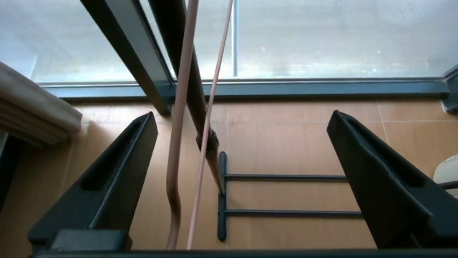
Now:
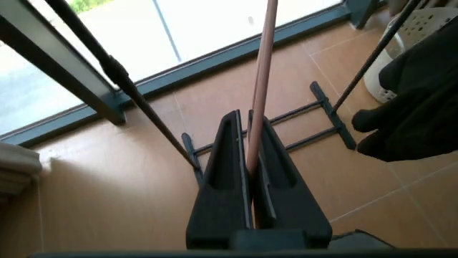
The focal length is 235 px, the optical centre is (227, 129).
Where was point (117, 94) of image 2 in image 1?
[173, 84]
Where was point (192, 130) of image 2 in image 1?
[231, 151]
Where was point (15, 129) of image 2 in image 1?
[68, 81]
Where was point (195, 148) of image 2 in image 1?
[228, 172]
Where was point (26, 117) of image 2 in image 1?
[84, 74]
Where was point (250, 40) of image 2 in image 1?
[323, 81]
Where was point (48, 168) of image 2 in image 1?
[85, 129]
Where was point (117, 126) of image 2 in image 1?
[161, 116]
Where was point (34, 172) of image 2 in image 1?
[73, 131]
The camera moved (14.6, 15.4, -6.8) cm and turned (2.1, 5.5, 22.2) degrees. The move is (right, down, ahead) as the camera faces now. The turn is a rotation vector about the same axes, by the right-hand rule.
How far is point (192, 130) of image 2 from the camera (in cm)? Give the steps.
Match in image 1: (231, 151)
Lens distortion: small
Corrected for the turn = (231, 151) rotated by (-2.1, -5.5, -22.2) degrees = (219, 161)
Shift in y = 161 - 130 = 31 px
Pixels from centre = 161 - 129 = 32 px
Depth = (focal length * move down - pixels from centre * move ahead) / shift = (235 * 15.4 - 32 * (-6.8)) / 31 = (3619 - (-217.6)) / 31 = 3836.6 / 31 = 123.8 cm
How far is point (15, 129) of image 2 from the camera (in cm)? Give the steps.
Match in image 1: (68, 81)
Lens distortion: small
Corrected for the turn = (68, 81) rotated by (-2.1, -5.5, -22.2) degrees = (28, 159)
Shift in y = 159 - 129 = 30 px
Pixels from centre = 159 - 129 = 30 px
Depth = (focal length * move down - pixels from centre * move ahead) / shift = (235 * 15.4 - 30 * (-6.8)) / 30 = (3619 - (-204)) / 30 = 3823 / 30 = 127.4 cm
